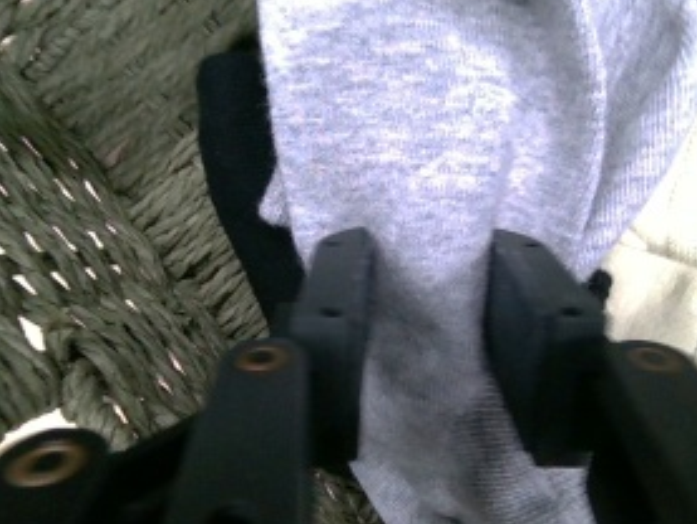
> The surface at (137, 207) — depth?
The surface at (137, 207) sits about 15.7 cm away.
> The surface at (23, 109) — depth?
The surface at (23, 109) sits about 14.3 cm away.
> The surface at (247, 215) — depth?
The surface at (247, 215) sits about 12.6 cm away.
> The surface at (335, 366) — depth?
The surface at (335, 366) sits about 7.8 cm away.
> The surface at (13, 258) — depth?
The surface at (13, 258) sits about 10.6 cm away.
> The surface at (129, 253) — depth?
The surface at (129, 253) sits about 14.1 cm away.
